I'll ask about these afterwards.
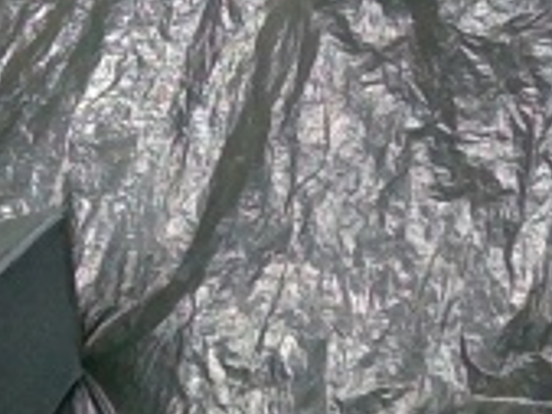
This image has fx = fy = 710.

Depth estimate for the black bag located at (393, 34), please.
~0.129 metres
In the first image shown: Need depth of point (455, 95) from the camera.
~0.123 metres
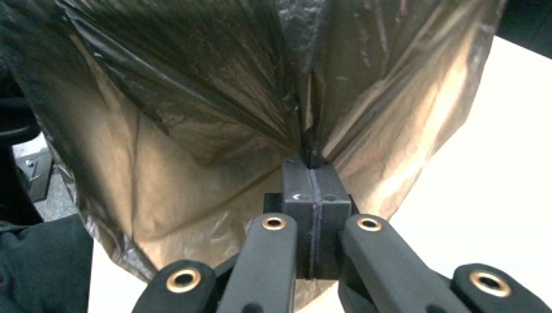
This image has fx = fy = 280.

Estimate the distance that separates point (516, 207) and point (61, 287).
~0.437 metres
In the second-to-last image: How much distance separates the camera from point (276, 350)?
~0.109 metres
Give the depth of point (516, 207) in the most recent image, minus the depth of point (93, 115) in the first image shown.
0.108 metres
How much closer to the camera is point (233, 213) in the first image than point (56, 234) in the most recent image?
0.204 metres
